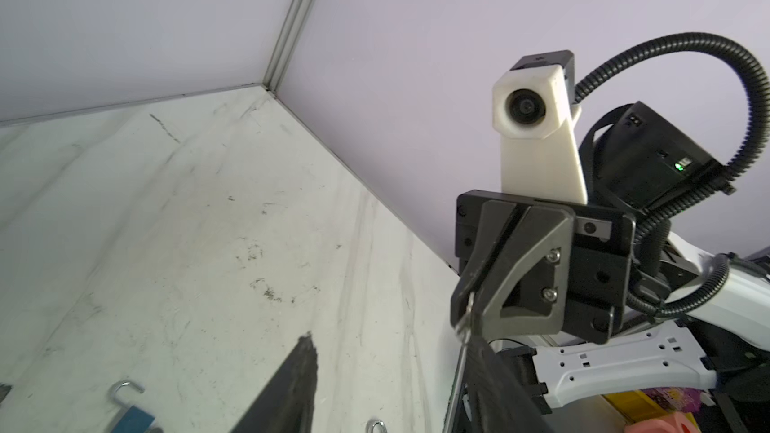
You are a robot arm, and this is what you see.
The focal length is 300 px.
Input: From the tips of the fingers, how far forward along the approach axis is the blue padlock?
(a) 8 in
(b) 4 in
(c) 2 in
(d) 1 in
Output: b
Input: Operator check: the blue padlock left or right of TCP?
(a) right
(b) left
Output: b
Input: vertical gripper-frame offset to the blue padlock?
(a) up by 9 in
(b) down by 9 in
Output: b
